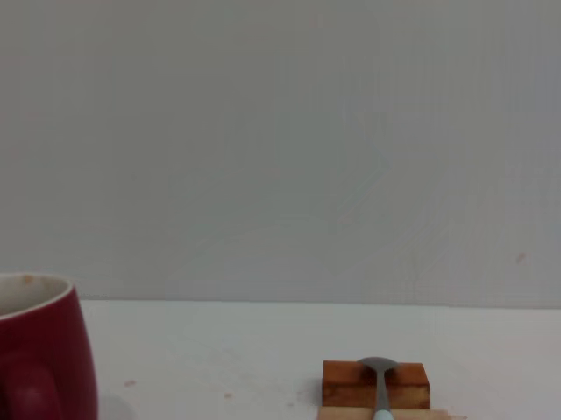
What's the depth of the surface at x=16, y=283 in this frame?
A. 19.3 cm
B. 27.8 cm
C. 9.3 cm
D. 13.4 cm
B
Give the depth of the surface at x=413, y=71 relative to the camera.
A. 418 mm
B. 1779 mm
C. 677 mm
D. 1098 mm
A
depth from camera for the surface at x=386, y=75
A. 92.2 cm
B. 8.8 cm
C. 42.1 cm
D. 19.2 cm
C
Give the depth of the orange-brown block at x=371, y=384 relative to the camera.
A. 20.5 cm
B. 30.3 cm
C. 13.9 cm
B
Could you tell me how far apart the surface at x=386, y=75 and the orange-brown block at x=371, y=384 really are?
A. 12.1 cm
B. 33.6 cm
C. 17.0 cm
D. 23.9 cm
D
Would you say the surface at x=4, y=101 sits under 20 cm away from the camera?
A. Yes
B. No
B
